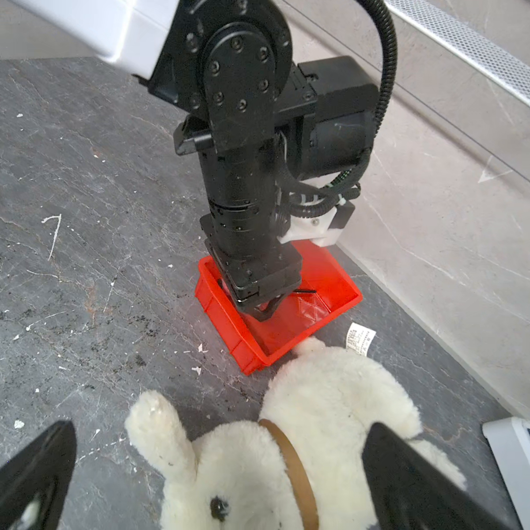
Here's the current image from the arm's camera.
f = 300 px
gripper advance to level with the plush at [331, 392] (cm) = 12.2
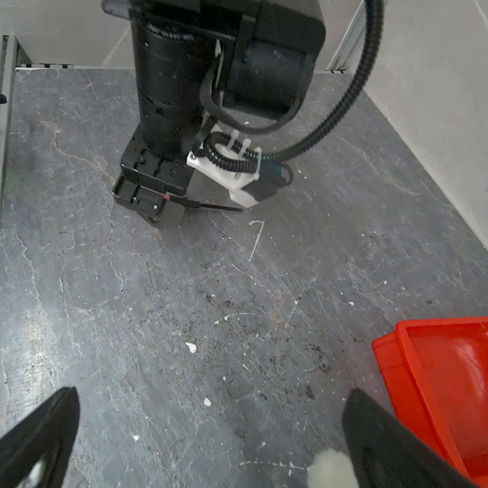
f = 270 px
gripper advance to level with the thick ribbed black hose at [246, 166] (cm) = 16.5
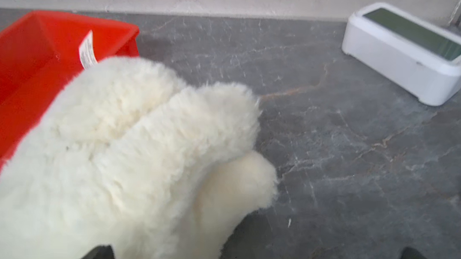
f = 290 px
gripper advance to level with the plush at [137, 170] (cm) = 3.9
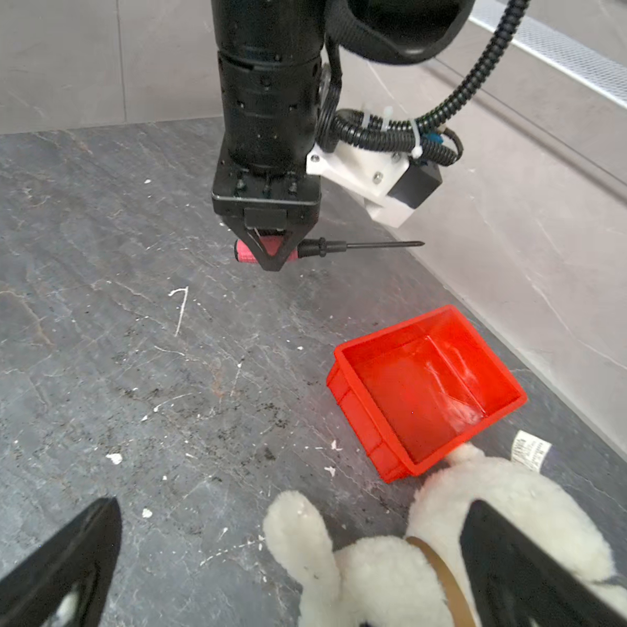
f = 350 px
gripper advance to level with the plush at [371, 582] (cm) = 7.1
